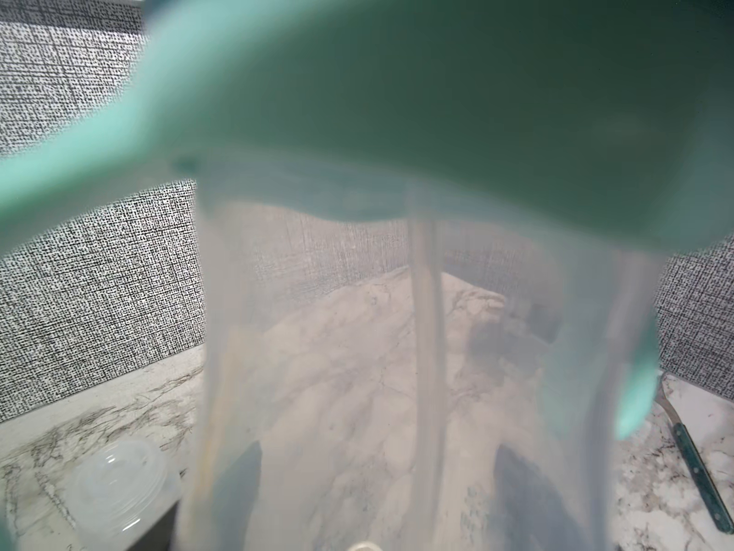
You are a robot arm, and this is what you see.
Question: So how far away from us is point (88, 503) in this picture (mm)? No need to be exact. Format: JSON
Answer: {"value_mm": 190}

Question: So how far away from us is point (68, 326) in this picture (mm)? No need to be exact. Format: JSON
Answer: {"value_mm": 452}

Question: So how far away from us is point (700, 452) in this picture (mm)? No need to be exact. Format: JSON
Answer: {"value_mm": 345}

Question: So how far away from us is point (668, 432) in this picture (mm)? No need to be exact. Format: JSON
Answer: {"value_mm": 370}

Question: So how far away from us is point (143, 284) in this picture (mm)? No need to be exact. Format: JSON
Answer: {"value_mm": 493}

